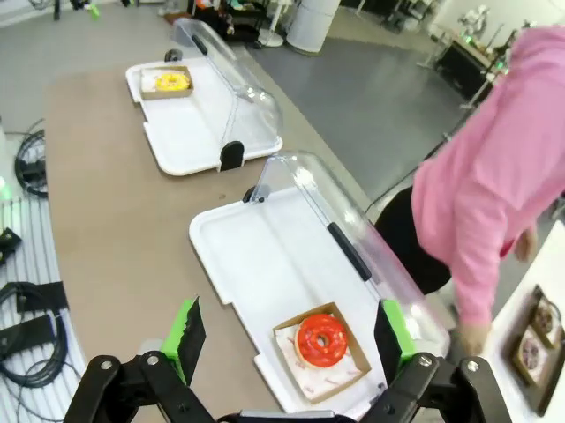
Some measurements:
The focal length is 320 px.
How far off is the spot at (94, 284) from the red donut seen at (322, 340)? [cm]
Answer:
I get 40.6 centimeters.
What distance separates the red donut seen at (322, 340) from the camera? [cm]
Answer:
Roughly 51.6 centimeters.
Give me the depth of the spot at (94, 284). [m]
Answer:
The camera is 0.479 meters from the spot at (94, 284).
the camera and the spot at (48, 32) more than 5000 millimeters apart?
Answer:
No.
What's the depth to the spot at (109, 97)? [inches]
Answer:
Close to 29.0 inches.
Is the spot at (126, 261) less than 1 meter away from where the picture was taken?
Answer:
Yes.
